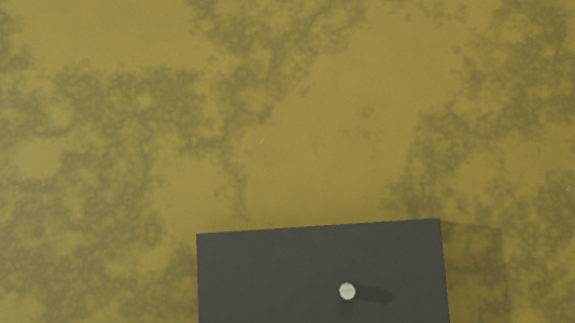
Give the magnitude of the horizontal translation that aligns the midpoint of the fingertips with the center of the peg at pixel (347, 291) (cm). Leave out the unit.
2.0
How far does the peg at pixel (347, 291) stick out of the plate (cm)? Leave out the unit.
0.7
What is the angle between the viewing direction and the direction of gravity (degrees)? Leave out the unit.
13
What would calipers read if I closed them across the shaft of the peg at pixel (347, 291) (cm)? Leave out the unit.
0.7
